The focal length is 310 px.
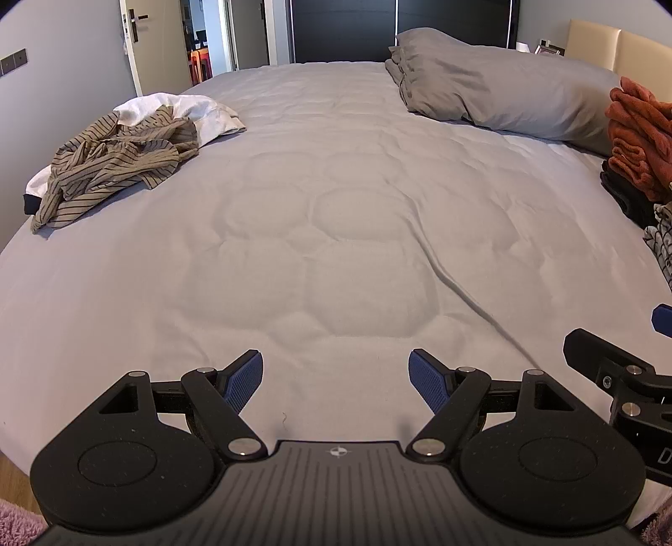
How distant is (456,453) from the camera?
0.06m

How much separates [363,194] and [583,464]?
1.234ft

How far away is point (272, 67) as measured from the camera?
1.25 meters

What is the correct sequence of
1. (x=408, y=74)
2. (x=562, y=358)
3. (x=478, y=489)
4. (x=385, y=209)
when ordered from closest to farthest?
1. (x=478, y=489)
2. (x=562, y=358)
3. (x=385, y=209)
4. (x=408, y=74)

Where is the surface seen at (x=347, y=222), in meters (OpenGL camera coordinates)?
(0.001, 0.064, -0.347)

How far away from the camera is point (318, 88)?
0.83 metres

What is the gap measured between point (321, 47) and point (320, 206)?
7.460 feet

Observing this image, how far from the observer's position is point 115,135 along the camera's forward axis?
18.12 inches

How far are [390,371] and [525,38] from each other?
2.66 metres

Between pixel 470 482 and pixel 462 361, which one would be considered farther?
pixel 462 361

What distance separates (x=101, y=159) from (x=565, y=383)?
2.352 ft

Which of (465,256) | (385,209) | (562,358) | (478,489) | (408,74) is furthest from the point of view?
(408,74)

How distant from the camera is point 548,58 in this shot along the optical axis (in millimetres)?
638

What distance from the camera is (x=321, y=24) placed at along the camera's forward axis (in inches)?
69.21

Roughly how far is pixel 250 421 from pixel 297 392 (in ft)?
0.13

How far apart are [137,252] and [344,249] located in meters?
0.25

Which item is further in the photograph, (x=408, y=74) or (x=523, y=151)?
(x=408, y=74)

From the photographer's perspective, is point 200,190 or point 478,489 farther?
point 200,190

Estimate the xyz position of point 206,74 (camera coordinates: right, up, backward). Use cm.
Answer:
(-167.4, 245.8, -286.6)

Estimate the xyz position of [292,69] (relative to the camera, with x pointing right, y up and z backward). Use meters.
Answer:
(-0.236, 0.924, -1.139)

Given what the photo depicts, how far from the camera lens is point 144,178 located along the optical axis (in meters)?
0.43

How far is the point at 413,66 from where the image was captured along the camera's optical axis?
76.7cm

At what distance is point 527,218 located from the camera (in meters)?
0.36
